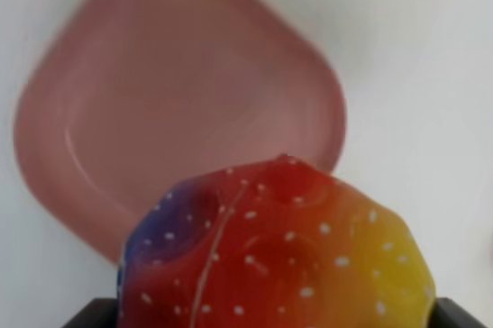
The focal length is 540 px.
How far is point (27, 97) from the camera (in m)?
0.246
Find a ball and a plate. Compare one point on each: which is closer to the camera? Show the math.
Ball: at (277, 280), depth ≈ 8.7 cm
Plate: at (151, 119), depth ≈ 24.1 cm
Comparison: 8.7 < 24.1
Answer: ball
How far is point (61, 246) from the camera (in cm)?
25.0
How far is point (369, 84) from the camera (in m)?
0.224
